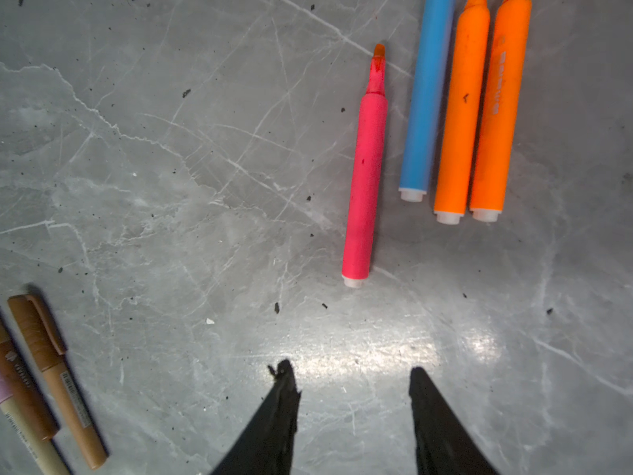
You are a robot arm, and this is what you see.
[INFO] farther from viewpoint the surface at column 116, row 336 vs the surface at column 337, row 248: the surface at column 116, row 336
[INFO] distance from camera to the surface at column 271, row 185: 17.1 cm
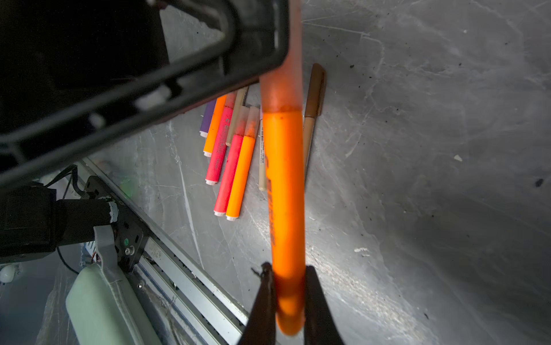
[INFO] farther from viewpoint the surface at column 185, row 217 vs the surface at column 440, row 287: the surface at column 185, row 217
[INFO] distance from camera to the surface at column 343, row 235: 19.3 cm
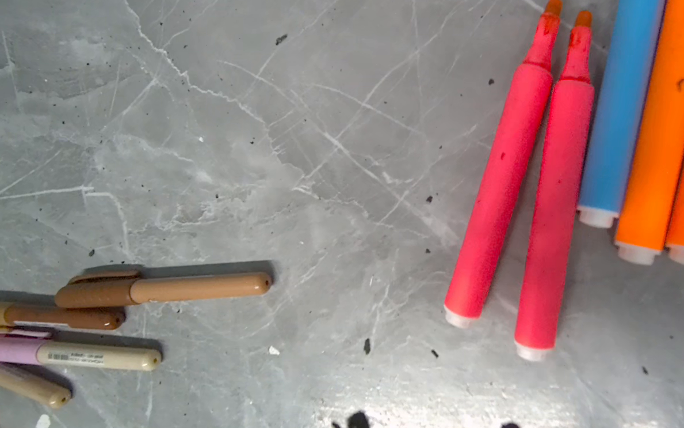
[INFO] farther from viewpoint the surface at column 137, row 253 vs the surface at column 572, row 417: the surface at column 137, row 253
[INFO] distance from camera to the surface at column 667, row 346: 12.0 cm
